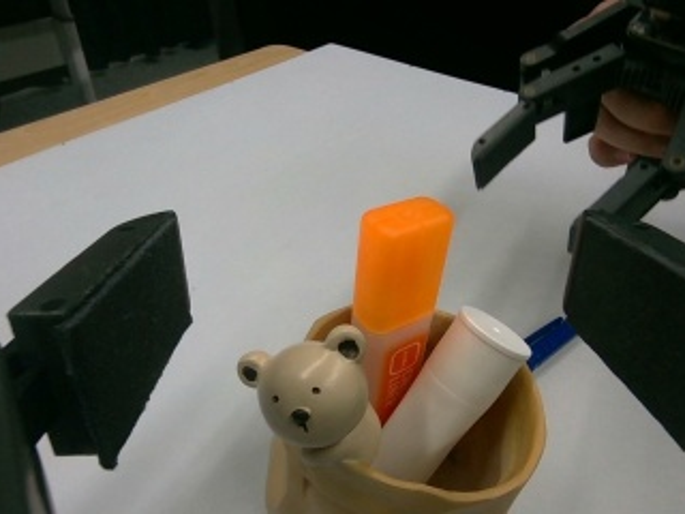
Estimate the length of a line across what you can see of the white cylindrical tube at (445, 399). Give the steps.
Physical size: about 2.2 cm
Opposite edges: (416, 380), (477, 420)
Size in the image = sqrt((477 - 416)^2 + (420 - 380)^2) = 73 px
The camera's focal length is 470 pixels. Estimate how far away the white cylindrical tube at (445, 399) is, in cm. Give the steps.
Depth = focal length * physical size / size in the image = 470 * 2.2 / 73 = 14.2 cm
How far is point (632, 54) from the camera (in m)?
0.211
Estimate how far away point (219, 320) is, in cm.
25.4
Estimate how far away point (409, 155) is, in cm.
41.3
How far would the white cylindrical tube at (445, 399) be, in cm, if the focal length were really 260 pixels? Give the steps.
Depth = focal length * physical size / size in the image = 260 * 2.2 / 73 = 7.8 cm
